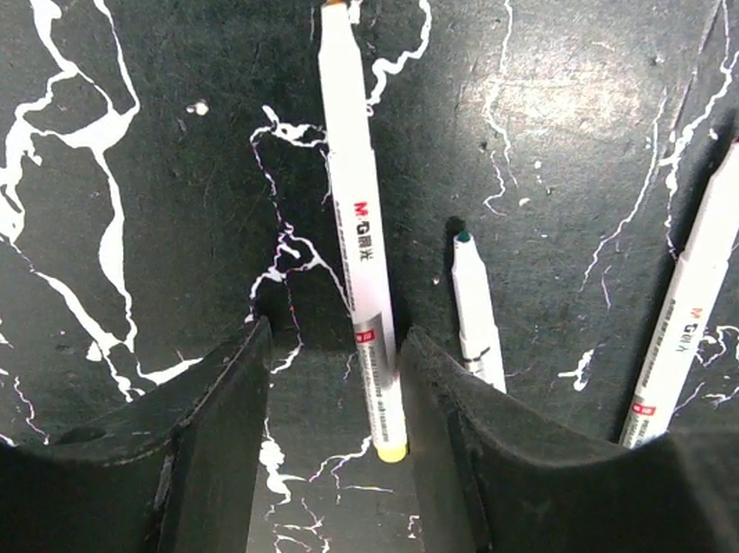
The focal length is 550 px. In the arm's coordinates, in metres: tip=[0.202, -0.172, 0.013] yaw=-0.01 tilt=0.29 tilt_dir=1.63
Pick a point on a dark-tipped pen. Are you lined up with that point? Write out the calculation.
Dark-tipped pen: pixel (696, 303)
Going straight down, the gripper lands at: (332, 332)
Gap right in the picture ~ 0.088 m
Gap up in the picture ~ 0.020 m
Picture right, in the arm's axes = (cos(yaw), sin(yaw)) = (cos(-0.01), sin(-0.01)) = (1.000, -0.010)
Picture up, in the arm's axes = (-sin(yaw), cos(yaw)) = (0.010, 1.000)
Move = gap right * picture right + gap up * picture up = 0.088 * (1.000, -0.010) + 0.020 * (0.010, 1.000) = (0.088, 0.019) m
Target = tip + move = (0.202, -0.172) + (0.088, 0.019) = (0.290, -0.153) m
Length of the move = sqrt(0.088**2 + 0.019**2) = 0.090 m
Lined up (within 0.02 m)? 0.090 >= 0.02, so no
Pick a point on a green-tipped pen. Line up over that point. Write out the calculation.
Green-tipped pen: pixel (476, 318)
Going straight down, the gripper lands at: (332, 332)
Gap right in the picture ~ 0.037 m
Gap up in the picture ~ 0.012 m
Picture right, in the arm's axes = (cos(yaw), sin(yaw)) = (cos(-0.01), sin(-0.01)) = (1.000, -0.010)
Picture up, in the arm's axes = (-sin(yaw), cos(yaw)) = (0.010, 1.000)
Move = gap right * picture right + gap up * picture up = 0.037 * (1.000, -0.010) + 0.012 * (0.010, 1.000) = (0.037, 0.012) m
Target = tip + move = (0.202, -0.172) + (0.037, 0.012) = (0.239, -0.160) m
Length of the move = sqrt(0.037**2 + 0.012**2) = 0.039 m
Lined up before moving (within 0.02 m)? 0.039 >= 0.02, so no
